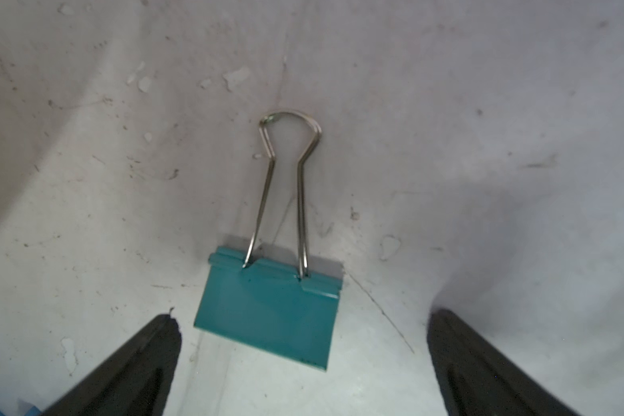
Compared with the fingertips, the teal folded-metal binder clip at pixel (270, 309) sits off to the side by 1.1 cm to the left.
